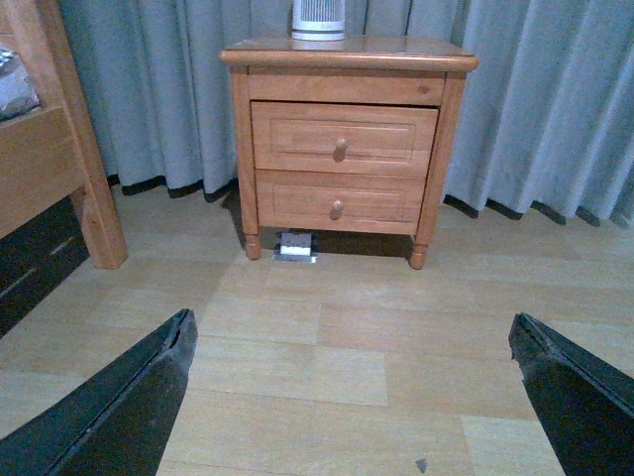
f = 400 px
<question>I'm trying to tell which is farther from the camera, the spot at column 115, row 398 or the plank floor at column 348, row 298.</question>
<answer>the plank floor at column 348, row 298</answer>
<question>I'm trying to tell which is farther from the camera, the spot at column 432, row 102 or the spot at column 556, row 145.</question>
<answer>the spot at column 556, row 145</answer>
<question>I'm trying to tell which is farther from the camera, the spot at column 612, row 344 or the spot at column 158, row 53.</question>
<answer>the spot at column 158, row 53</answer>
